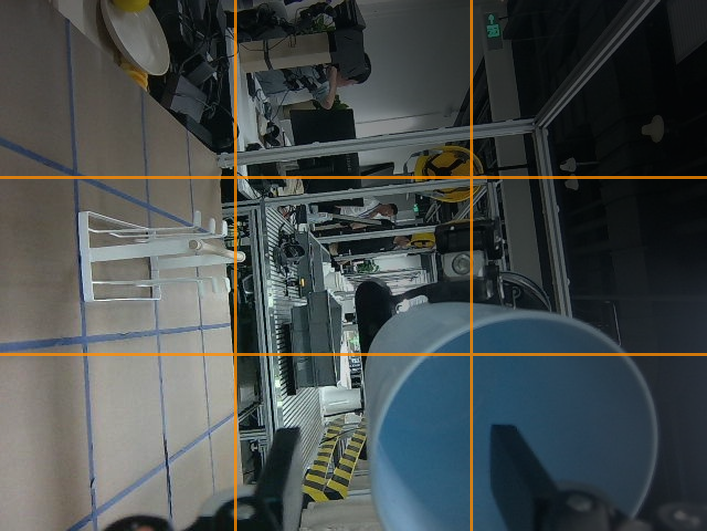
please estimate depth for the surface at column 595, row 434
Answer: About 17.9 cm.
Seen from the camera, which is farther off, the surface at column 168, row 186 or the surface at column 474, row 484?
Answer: The surface at column 168, row 186.
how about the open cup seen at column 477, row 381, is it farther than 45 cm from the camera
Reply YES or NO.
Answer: NO.
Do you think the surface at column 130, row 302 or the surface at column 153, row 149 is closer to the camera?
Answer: The surface at column 130, row 302.
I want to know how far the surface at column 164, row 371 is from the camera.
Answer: About 97.6 cm.
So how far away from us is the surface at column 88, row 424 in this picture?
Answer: About 71.5 cm.
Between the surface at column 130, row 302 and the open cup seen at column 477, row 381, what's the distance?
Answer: About 78.0 cm.
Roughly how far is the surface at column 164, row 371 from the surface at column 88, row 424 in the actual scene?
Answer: About 26.2 cm.
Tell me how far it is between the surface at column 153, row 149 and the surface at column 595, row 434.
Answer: About 103.0 cm.
